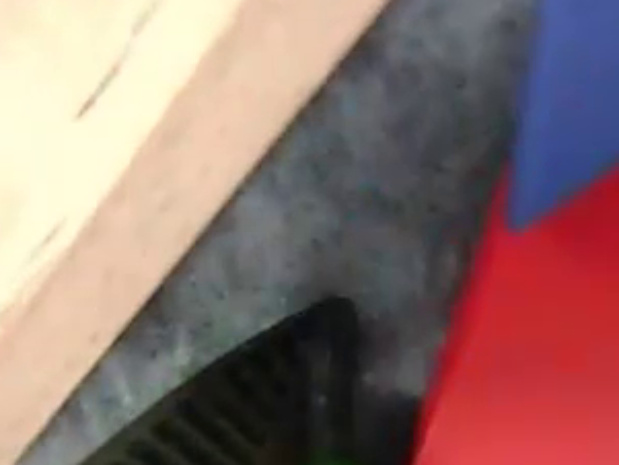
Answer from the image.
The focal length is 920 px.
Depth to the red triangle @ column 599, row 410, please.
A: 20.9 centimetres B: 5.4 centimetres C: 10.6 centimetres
C
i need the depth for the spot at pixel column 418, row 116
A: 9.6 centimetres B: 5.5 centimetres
A
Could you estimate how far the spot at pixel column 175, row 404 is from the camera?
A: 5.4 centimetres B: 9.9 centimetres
B
